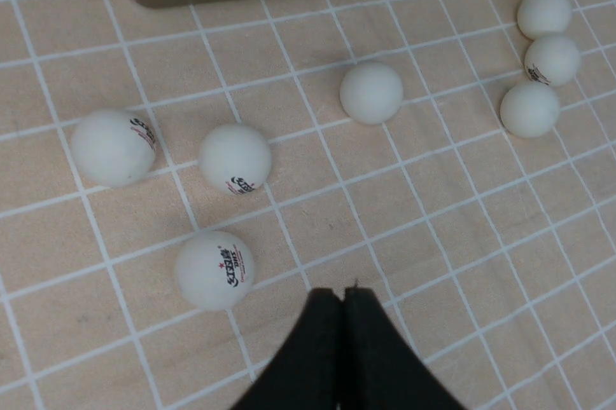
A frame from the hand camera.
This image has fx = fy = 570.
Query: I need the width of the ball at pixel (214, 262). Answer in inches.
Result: Around 1.5 inches
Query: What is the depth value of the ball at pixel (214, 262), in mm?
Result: Around 278 millimeters
